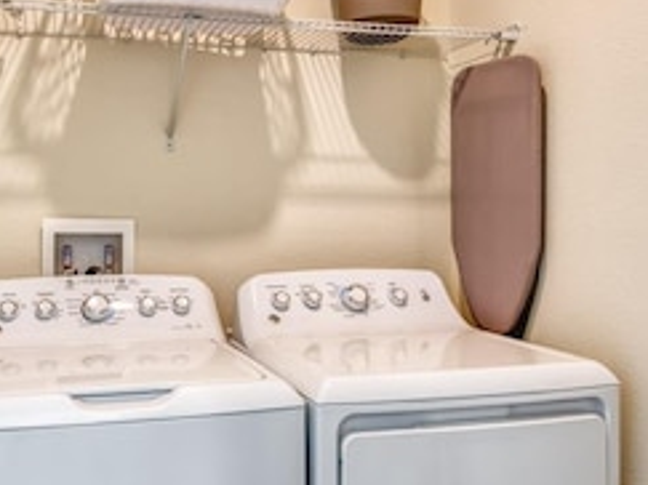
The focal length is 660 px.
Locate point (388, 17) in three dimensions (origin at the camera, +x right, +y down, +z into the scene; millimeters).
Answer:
(156, -628, 1872)

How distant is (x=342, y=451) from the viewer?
1240mm

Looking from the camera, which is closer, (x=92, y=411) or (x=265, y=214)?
(x=92, y=411)

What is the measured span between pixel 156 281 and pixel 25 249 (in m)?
0.39

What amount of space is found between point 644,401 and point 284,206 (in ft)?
3.33

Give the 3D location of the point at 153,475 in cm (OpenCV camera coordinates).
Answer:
(-31, 40, 112)

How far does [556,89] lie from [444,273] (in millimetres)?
650

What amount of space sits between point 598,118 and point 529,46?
0.33 metres

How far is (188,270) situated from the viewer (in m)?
1.88

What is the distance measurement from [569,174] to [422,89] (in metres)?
0.59

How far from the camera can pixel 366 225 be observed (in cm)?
211

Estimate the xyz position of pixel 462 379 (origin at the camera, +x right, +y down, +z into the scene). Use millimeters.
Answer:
(247, 262, 1340)

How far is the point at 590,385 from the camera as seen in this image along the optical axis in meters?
1.45

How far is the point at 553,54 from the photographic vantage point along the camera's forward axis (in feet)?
5.88

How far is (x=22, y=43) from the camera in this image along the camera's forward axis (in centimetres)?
168

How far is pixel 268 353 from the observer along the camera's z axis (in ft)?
4.99

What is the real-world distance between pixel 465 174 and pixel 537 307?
44 centimetres

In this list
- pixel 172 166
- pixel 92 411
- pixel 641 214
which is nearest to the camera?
pixel 92 411

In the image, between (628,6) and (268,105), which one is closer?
(628,6)

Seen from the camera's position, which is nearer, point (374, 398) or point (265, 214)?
point (374, 398)

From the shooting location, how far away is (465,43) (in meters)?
2.11

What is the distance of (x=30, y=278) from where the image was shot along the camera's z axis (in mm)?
1616

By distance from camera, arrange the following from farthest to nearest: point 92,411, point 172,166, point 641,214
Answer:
point 172,166 > point 641,214 > point 92,411
